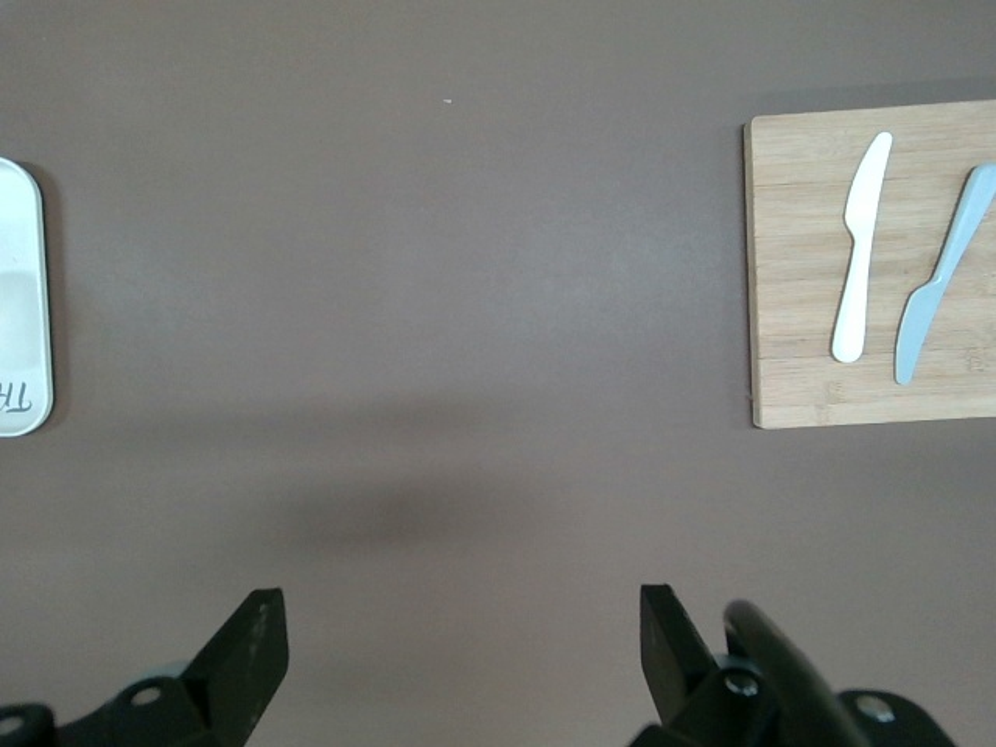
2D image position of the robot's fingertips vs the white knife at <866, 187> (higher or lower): lower
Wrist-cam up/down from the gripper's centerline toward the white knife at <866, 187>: up
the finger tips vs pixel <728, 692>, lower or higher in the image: higher
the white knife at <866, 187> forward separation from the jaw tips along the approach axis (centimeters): 30.3
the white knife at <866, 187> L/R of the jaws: right
